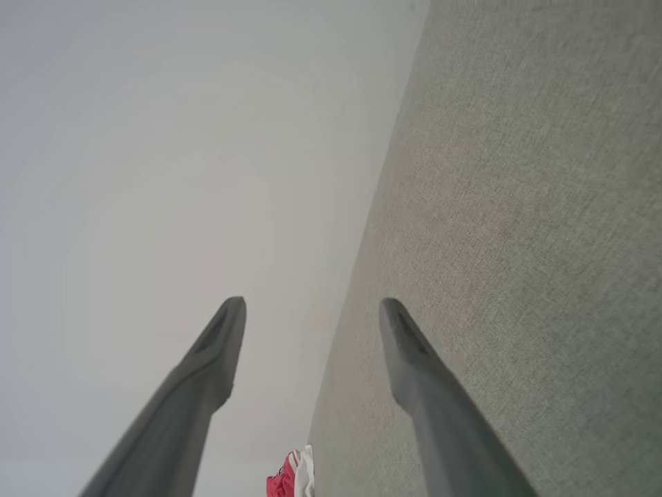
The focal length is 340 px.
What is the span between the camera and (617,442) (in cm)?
11.9

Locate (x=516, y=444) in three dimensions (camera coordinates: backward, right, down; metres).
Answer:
(-0.159, 0.085, 0.089)

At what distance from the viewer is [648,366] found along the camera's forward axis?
0.113 meters

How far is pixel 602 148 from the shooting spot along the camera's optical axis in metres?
0.133

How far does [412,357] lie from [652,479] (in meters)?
0.096

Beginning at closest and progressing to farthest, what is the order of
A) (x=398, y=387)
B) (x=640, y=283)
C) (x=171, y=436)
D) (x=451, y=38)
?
(x=171, y=436) → (x=398, y=387) → (x=640, y=283) → (x=451, y=38)

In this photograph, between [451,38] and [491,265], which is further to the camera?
[451,38]

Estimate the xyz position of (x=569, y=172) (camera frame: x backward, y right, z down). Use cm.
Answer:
(-14.6, 9.9, -3.2)

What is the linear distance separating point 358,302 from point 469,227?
209 millimetres

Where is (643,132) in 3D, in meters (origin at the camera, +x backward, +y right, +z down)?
(-0.119, 0.107, -0.040)

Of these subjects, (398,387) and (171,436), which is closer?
(171,436)

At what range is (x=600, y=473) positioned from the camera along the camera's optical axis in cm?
12.3

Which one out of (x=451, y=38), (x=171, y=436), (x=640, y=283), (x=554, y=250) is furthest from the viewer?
(x=451, y=38)

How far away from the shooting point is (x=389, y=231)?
0.319 metres

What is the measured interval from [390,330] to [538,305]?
0.096m

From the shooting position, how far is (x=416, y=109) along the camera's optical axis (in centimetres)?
30.1

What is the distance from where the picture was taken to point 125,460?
57 mm

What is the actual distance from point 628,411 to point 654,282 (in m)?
0.044

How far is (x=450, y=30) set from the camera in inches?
10.09

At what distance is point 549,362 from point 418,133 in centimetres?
20.2

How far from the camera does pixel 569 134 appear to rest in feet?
0.482

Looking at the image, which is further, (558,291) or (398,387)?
(558,291)

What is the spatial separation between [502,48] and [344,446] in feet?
1.285
